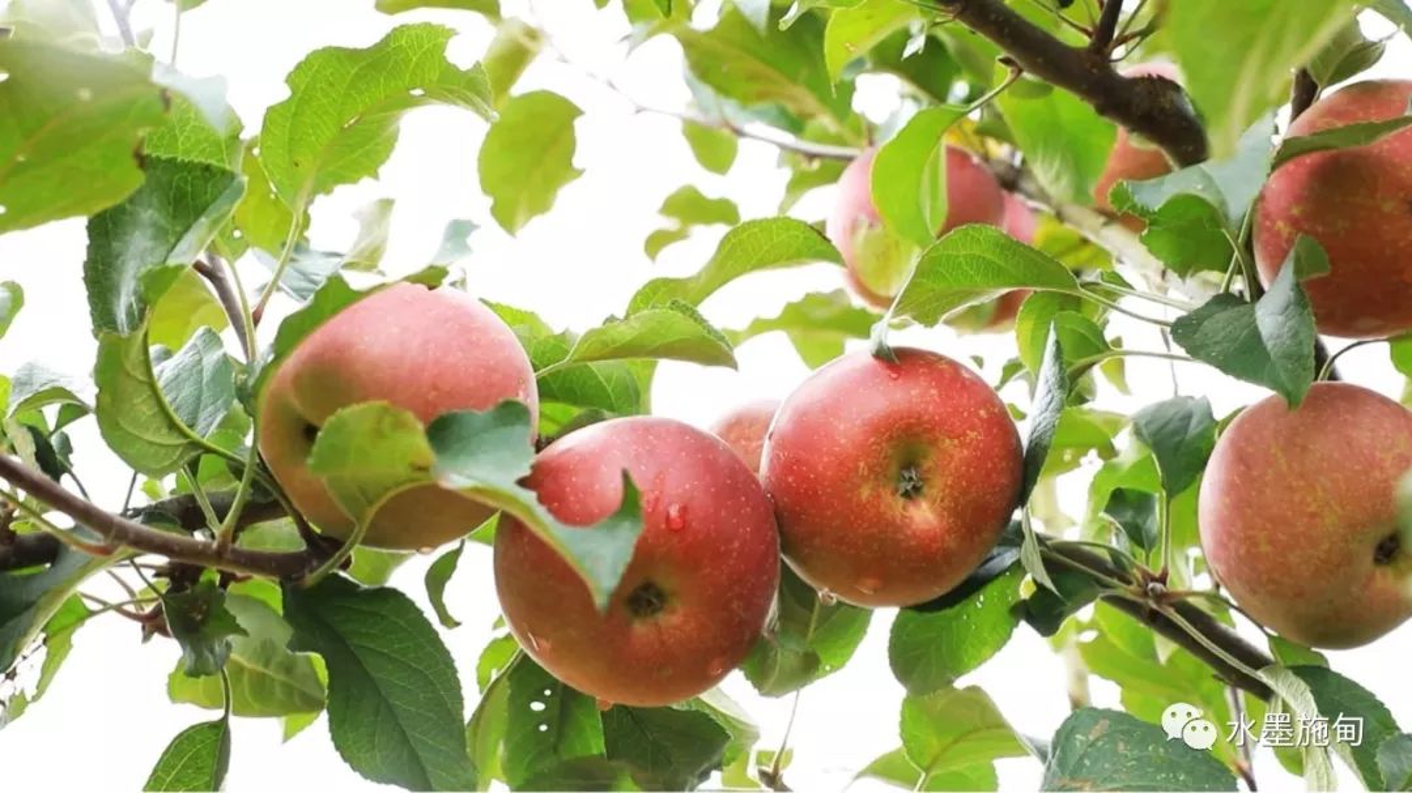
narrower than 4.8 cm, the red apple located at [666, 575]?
No
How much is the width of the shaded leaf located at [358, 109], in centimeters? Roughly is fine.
I'd say 4 cm.
